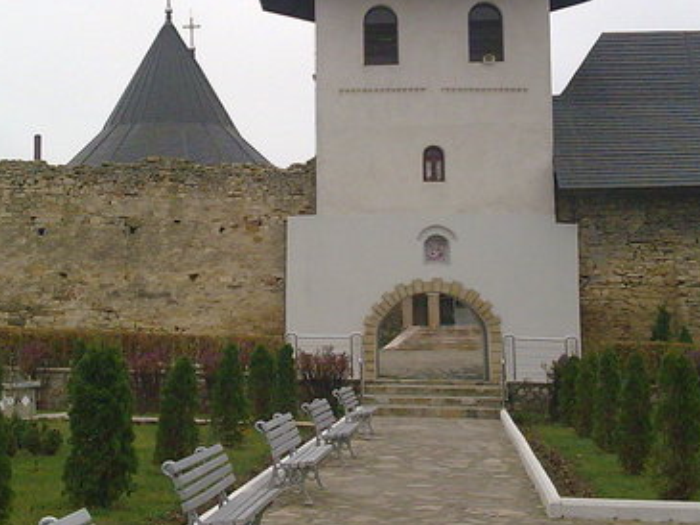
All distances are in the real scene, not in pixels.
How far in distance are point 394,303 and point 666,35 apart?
7594 millimetres

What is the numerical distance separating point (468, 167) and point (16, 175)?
802cm

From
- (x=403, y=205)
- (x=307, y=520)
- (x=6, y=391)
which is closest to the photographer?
(x=307, y=520)

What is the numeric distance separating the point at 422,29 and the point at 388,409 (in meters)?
6.61

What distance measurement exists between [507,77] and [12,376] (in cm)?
951

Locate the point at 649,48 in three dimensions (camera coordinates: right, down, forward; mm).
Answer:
(5515, -3956, 22590)

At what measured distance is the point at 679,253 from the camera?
20515mm

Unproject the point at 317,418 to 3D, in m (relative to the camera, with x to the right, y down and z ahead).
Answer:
(-0.32, 1.50, 11.89)

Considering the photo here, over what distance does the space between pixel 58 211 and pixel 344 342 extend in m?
5.68

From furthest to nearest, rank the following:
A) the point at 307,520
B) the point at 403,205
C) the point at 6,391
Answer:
the point at 403,205 → the point at 6,391 → the point at 307,520

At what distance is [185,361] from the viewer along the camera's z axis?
10.4 metres

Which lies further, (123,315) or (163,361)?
(123,315)

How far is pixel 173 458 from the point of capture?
1009cm

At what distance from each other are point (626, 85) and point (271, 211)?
6.82m

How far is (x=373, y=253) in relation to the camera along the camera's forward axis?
20223mm

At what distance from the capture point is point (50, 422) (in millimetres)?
14600

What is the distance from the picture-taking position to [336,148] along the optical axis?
20.5 m

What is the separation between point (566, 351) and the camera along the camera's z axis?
769 inches

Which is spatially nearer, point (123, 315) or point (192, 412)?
point (192, 412)

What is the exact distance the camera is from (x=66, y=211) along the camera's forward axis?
69.7 feet

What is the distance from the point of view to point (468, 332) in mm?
35059

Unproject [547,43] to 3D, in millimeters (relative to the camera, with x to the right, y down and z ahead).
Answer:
(3333, -3711, 20539)
